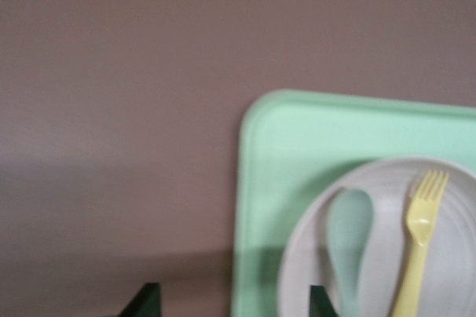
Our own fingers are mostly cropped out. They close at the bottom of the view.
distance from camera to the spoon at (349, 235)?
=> 23.6 centimeters
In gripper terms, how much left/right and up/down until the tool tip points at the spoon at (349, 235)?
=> right 8.5 centimeters and up 2.2 centimeters
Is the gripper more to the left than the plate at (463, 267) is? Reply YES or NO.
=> YES
